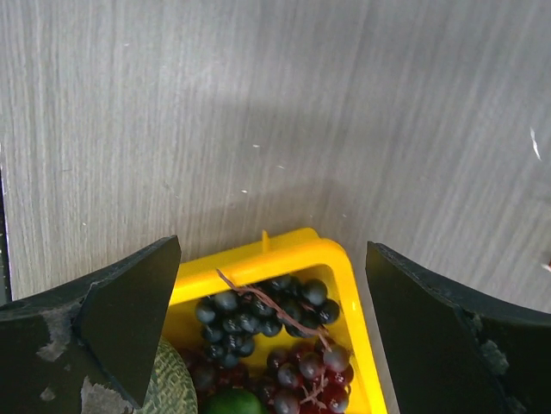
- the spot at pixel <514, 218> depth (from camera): 264 mm
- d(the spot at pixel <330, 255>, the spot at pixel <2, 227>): 246 mm
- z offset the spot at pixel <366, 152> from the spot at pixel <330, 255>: 41 mm
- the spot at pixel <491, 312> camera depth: 70 mm
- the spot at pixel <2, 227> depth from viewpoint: 253 mm
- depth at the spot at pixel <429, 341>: 89 mm
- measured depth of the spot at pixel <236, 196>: 250 mm
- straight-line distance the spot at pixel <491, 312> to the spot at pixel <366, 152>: 182 mm
